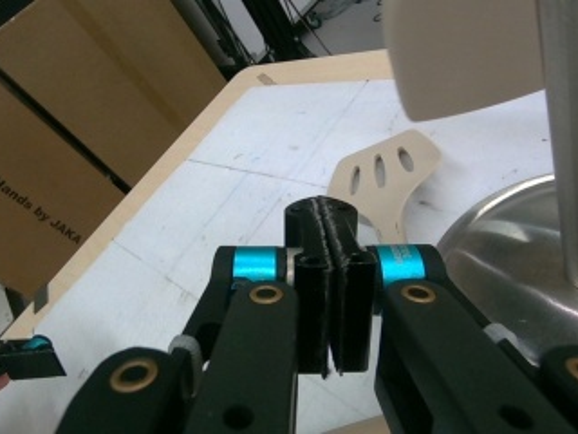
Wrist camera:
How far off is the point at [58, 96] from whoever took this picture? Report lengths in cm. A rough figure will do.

156 cm

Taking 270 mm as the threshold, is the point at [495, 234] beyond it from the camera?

no

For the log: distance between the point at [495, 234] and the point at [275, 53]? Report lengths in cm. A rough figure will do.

127 cm

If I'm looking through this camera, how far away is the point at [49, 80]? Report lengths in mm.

1526 mm

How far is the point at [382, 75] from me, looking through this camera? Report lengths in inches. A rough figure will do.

15 in

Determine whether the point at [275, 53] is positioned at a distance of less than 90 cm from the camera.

no

